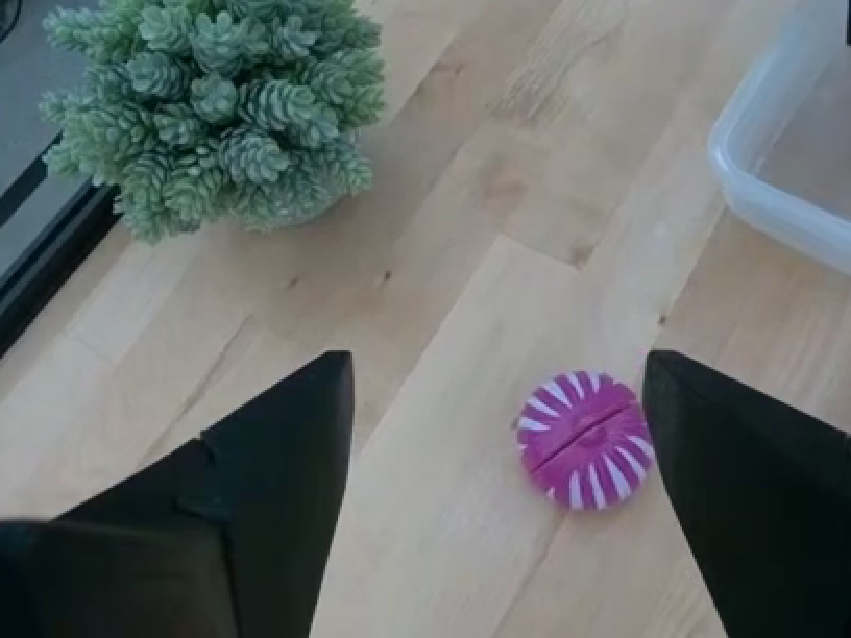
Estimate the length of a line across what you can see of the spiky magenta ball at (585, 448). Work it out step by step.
Real size ~ 5.4 cm
Endpoints: (560, 373), (605, 508)
Apparent size = sqrt((605 - 560)**2 + (508 - 373)**2) = 142 px
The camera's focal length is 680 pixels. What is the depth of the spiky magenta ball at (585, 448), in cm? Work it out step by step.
Distance = focal length * real size / apparent size = 680 * 5.4 / 142 = 25.9 cm
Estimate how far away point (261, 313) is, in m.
0.35
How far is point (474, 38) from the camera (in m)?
0.41
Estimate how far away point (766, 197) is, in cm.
30.0
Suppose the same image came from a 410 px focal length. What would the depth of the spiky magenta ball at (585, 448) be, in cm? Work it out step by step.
Distance = focal length * real size / apparent size = 410 * 5.4 / 142 = 15.6 cm
